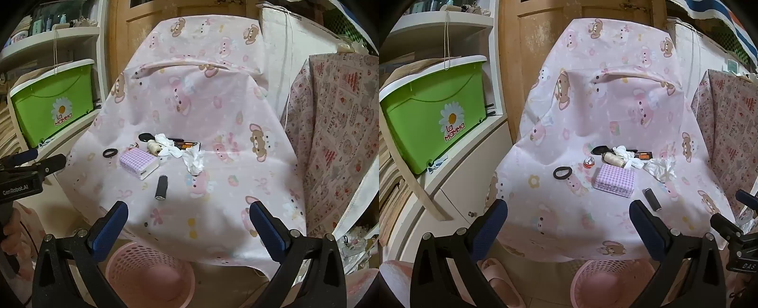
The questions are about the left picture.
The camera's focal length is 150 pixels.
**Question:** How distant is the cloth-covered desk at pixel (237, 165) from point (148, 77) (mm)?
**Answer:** It's about 292 millimeters.

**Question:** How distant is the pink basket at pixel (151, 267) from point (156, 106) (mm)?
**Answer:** It's about 572 millimeters.

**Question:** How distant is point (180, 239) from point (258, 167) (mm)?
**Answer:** It's about 229 millimeters.

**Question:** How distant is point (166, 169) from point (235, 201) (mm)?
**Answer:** It's about 151 millimeters.

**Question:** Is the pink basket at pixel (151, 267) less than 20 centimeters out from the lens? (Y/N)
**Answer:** N

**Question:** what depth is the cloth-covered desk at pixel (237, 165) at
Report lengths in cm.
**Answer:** Its depth is about 30.9 centimeters.

